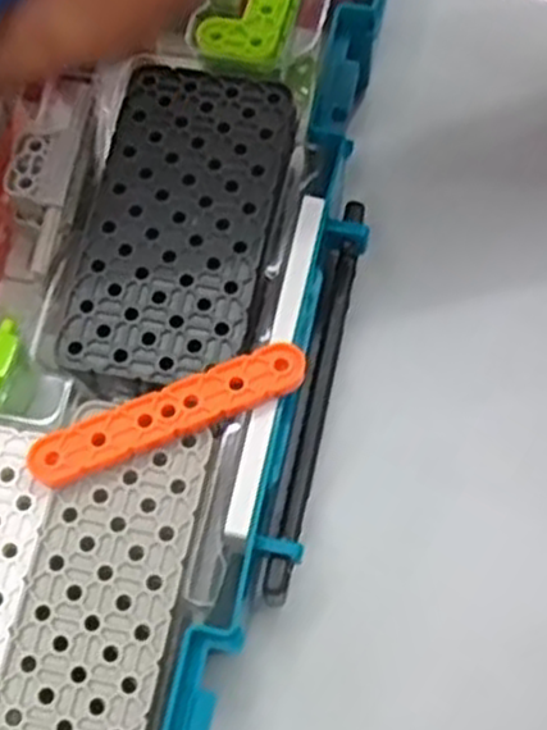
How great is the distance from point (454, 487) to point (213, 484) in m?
0.08

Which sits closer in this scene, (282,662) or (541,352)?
(282,662)

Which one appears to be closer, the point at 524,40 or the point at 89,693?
the point at 89,693

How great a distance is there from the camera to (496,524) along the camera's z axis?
0.895ft

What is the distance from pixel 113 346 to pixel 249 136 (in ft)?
0.25

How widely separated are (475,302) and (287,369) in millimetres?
86

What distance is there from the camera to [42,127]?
0.28 m

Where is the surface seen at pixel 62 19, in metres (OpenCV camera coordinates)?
(-0.048, -0.077, 0.219)

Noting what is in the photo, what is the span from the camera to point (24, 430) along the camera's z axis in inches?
9.62

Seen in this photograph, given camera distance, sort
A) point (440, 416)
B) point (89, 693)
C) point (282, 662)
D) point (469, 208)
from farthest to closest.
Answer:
point (469, 208)
point (440, 416)
point (282, 662)
point (89, 693)

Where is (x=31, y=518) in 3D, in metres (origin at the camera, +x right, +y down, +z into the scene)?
(-0.062, 0.039, 0.235)

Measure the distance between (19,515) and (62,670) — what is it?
0.04m

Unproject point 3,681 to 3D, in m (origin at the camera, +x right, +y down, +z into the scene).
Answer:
(-0.066, 0.077, 0.219)

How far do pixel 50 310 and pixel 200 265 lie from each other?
0.04 m

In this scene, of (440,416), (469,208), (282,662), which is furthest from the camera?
(469,208)

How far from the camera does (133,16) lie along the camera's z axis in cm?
21.9

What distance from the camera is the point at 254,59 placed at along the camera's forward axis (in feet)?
0.95

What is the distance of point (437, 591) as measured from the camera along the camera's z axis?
26.8 cm

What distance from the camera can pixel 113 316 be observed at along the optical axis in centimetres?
25.7

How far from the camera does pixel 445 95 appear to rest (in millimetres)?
332

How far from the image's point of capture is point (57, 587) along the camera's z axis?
8.98 inches

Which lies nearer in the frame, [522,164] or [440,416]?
[440,416]

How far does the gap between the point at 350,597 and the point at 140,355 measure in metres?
0.09
